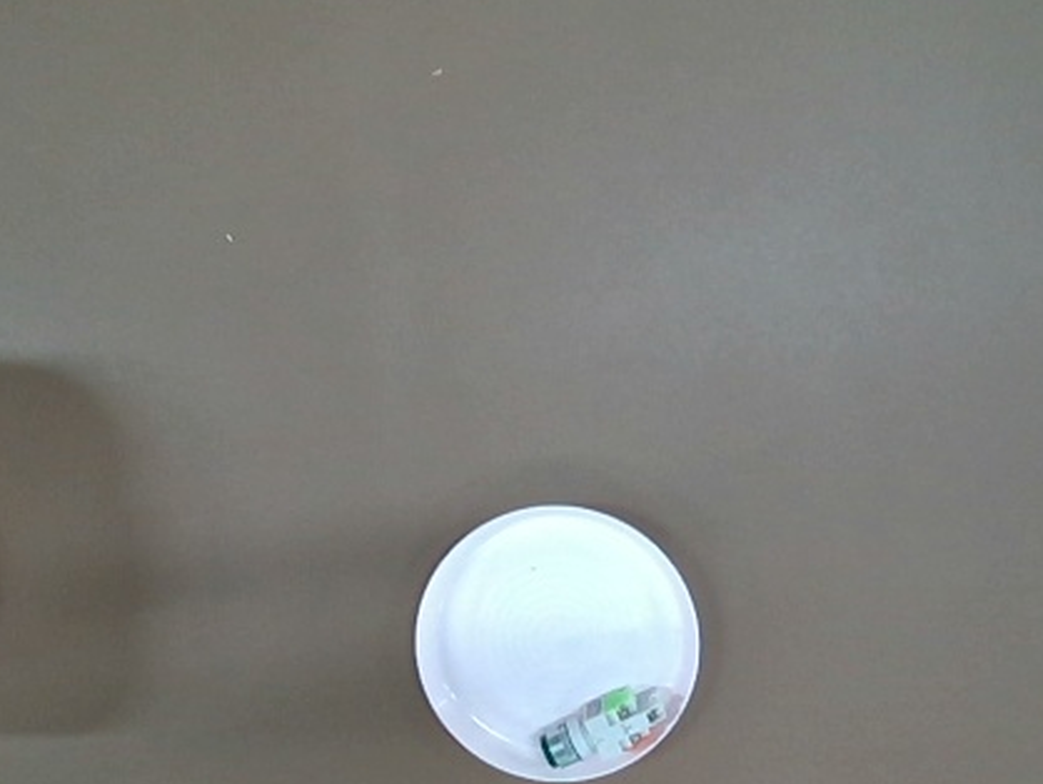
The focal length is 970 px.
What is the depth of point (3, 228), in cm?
61.9
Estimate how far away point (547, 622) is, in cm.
63.8
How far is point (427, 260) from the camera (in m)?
0.61
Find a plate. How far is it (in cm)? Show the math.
Location: (555, 610)
Edge pixels: (417, 642), (699, 642)
Apparent size = 699 - 417 = 282 px
Real size ≈ 18.4 cm
Depth = focal length × real size / apparent size = 970 × 18.4 / 282 = 63.3 cm
